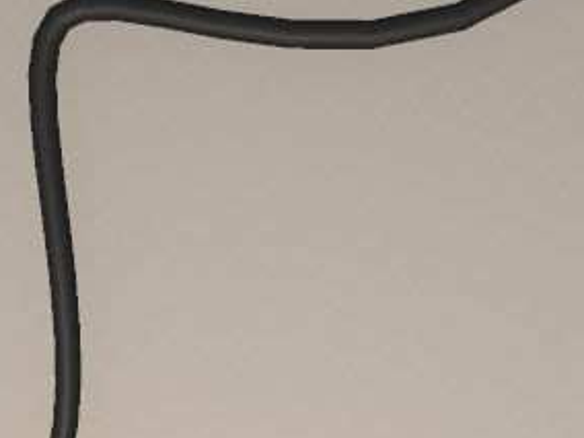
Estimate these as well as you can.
Question: Can you tell how far pixel (29, 233) is from the camera?
A) 42.7 centimeters B) 20.5 centimeters
Answer: B)

Question: What's the range from the camera to pixel (412, 147)?
A) 29.7 centimeters B) 20.1 centimeters C) 43.8 centimeters
Answer: B)

Question: Estimate the camera's range to pixel (327, 268).
A) 20.6 centimeters B) 37.8 centimeters
Answer: A)

Question: Depth reading at pixel (480, 89)?
A) 19.9 centimeters B) 9.8 centimeters
Answer: A)

Question: Depth reading at pixel (301, 381)?
A) 21.1 centimeters B) 44.3 centimeters
Answer: A)

